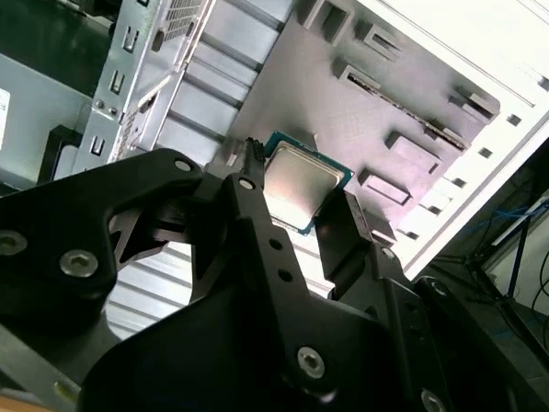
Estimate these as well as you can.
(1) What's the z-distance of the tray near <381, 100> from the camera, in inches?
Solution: Approx. 14 inches
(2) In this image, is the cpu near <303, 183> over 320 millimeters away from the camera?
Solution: Nope
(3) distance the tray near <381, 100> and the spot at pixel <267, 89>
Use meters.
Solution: Approx. 0.11 meters
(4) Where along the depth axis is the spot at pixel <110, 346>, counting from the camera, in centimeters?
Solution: Approx. 7 centimeters
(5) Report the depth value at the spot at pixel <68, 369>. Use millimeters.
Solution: Approx. 60 millimeters
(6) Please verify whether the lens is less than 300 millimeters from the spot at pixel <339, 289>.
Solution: Yep
